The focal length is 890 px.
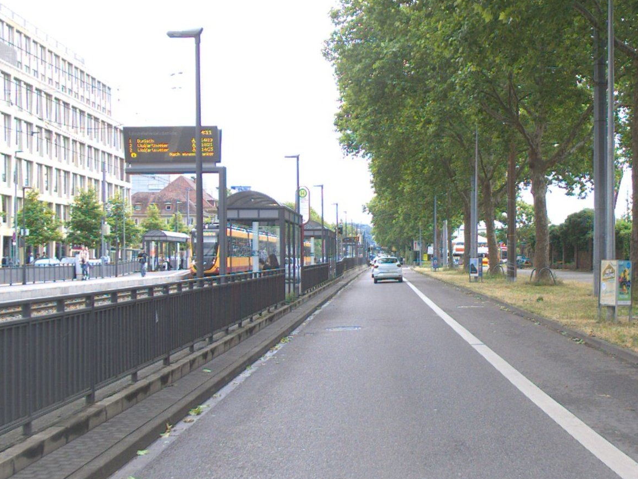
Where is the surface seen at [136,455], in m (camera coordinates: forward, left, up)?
(6.99, 1.41, -1.59)

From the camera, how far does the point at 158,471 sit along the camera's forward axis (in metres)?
6.49

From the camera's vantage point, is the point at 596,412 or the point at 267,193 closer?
the point at 596,412

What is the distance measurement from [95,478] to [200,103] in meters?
8.62

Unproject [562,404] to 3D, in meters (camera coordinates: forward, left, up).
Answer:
(8.95, -2.51, -1.62)

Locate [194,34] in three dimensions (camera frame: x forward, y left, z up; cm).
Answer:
(1395, 191, 301)

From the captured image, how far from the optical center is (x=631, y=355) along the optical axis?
41.0ft

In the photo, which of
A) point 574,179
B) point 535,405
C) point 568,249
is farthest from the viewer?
point 568,249

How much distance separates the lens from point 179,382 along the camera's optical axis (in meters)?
10.4

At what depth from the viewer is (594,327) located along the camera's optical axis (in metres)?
15.6

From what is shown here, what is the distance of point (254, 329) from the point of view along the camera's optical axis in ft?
55.5

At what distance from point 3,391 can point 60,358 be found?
1187 mm

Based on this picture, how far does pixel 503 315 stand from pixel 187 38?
35.1 ft

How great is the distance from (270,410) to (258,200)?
19.6 meters

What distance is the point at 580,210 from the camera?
68595 millimetres

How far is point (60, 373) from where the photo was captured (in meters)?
7.29

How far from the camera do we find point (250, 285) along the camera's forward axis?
17577 mm

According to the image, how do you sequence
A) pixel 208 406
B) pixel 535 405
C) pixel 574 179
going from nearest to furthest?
pixel 535 405 < pixel 208 406 < pixel 574 179

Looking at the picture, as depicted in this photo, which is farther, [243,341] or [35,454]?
[243,341]

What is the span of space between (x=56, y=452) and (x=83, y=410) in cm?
104

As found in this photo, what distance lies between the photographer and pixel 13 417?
6.27 m

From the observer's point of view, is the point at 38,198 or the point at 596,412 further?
the point at 38,198

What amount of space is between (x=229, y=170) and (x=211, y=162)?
1.24 feet
